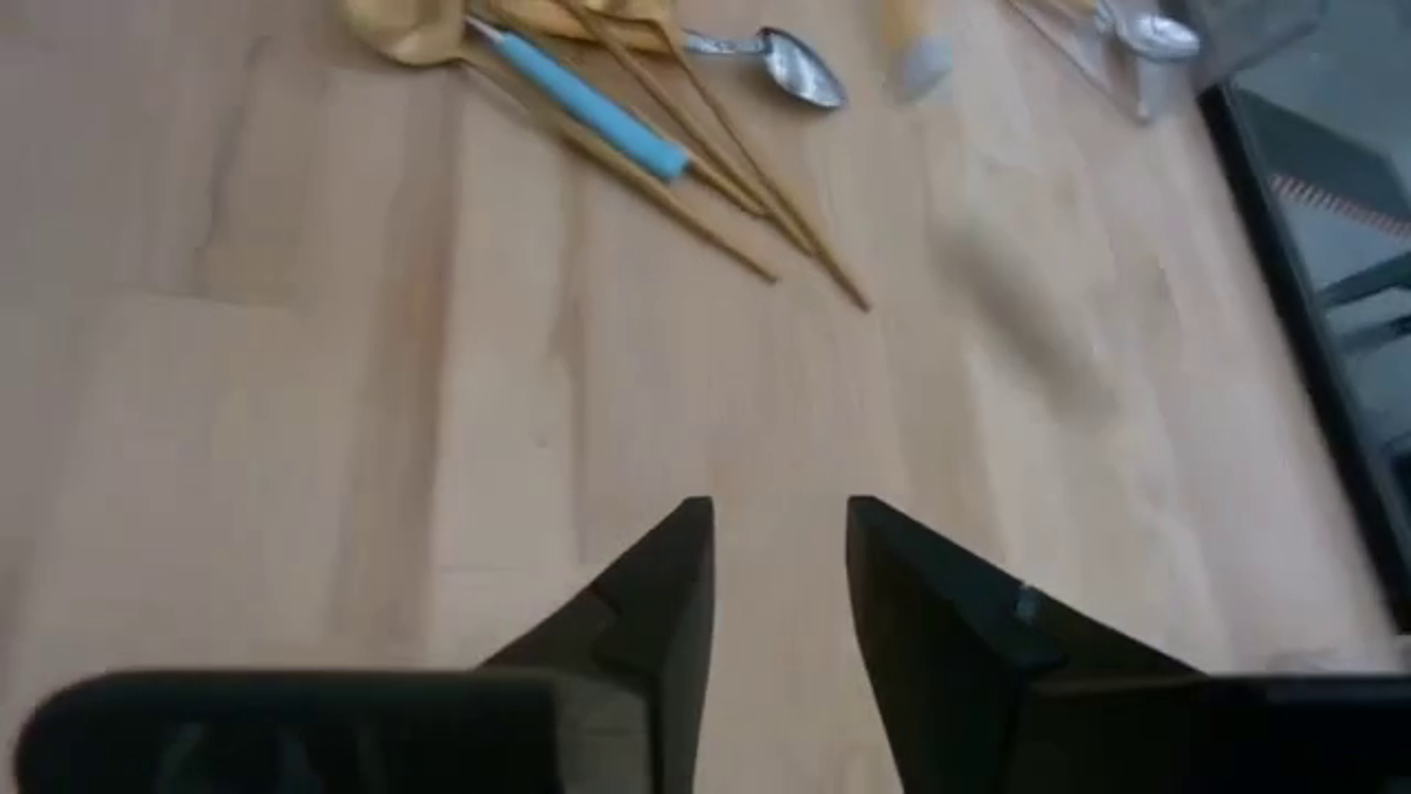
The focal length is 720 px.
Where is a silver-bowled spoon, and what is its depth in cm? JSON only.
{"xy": [796, 67], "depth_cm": 34.4}
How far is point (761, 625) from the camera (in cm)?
24.9
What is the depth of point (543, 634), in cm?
6.4
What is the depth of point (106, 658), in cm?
17.3
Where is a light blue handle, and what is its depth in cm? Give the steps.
Location: (658, 153)
Edge pixels: (496, 43), (682, 170)
Size in pixels = sqrt((682 - 496)^2 + (170 - 43)^2) = 225 px
True size ≈ 8.8 cm
Distance from the camera = focal length * true size / size in pixels = 720 * 8.8 / 225 = 28.2 cm
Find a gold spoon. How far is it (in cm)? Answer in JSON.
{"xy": [419, 45], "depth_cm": 27.1}
